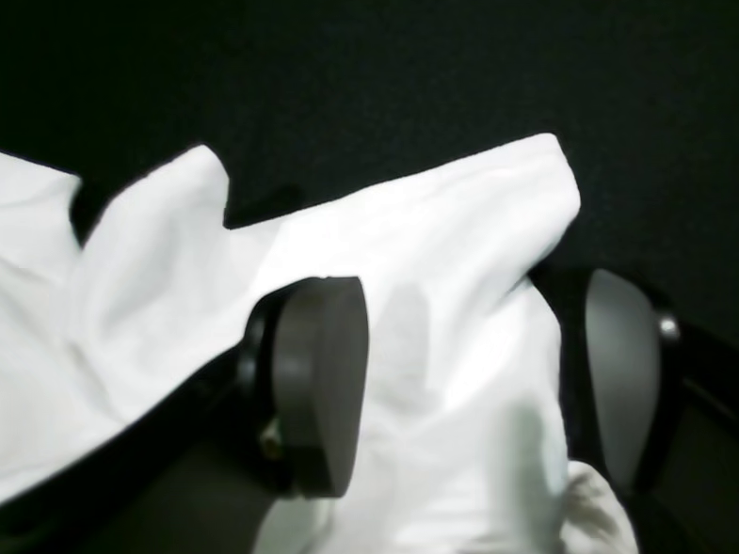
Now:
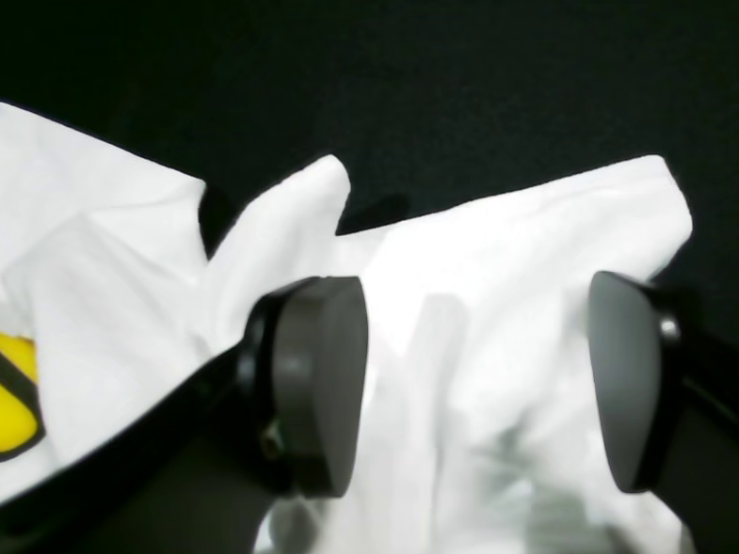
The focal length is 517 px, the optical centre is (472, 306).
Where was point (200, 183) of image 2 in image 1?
[74, 180]
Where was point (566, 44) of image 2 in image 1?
[458, 23]
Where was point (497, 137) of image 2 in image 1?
[392, 120]
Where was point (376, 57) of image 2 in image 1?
[262, 40]
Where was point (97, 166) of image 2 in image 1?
out of view
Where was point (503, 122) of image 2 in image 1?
[397, 105]
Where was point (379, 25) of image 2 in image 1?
[264, 6]
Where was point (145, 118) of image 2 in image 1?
[10, 113]
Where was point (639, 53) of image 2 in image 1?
[530, 30]
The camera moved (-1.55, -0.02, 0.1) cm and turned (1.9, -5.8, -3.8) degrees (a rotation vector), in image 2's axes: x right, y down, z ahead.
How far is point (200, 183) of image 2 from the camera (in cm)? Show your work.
Same point in image 1: (74, 180)
Lens distortion: small
With the camera's turn undone = (74, 180) rotated by (-1.9, 5.8, 3.8) degrees = (162, 183)
Disparity in x = 162 - 200 = -38 px
Pixels from centre = 162 - 472 = -310 px
Depth = (focal length · move right - pixels from centre · move ahead) / disparity = (517 · (-1.55) - (-310) · 0.1) / (-38) = (-801.35 - (-31)) / (-38) = -770.35 / (-38) = 20.3 cm
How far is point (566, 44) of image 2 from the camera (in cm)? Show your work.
Same point in image 1: (458, 23)
Lens distortion: small
With the camera's turn undone = (458, 23) rotated by (-1.9, 5.8, 3.8) degrees = (528, 45)
Disparity in x = 528 - 566 = -38 px
Pixels from centre = 528 - 472 = 56 px
Depth = (focal length · move right - pixels from centre · move ahead) / disparity = (517 · (-1.55) - 56 · 0.1) / (-38) = (-801.35 - 5.6) / (-38) = -806.95 / (-38) = 21.2 cm
